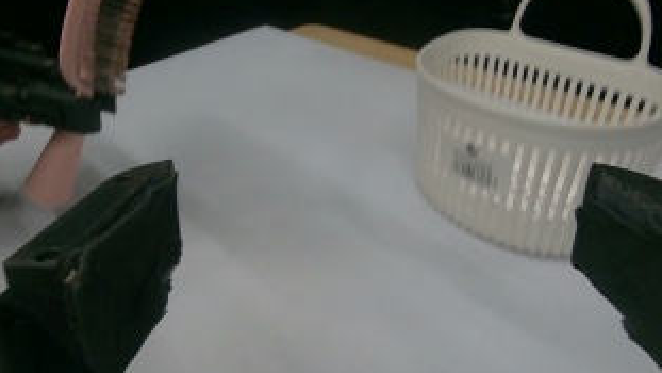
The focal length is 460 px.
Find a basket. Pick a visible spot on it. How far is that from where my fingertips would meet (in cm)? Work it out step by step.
Where the fingertips would meet: at (365, 186), depth ≈ 11.2 cm
Basket: at (569, 99), depth ≈ 32.8 cm
Ahead = object depth - fingertip depth = 32.8 - 11.2 = 21.6 cm
Right of the fingertips ≈ 16.2 cm
Down from the fingertips ≈ -4.9 cm
Total distance = √(ahead² + right² + down²) = √(21.6² + 16.2² + (-4.9)²) = 27.4 cm
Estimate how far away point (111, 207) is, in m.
0.073
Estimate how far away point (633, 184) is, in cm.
7.6
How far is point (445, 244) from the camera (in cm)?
30.7
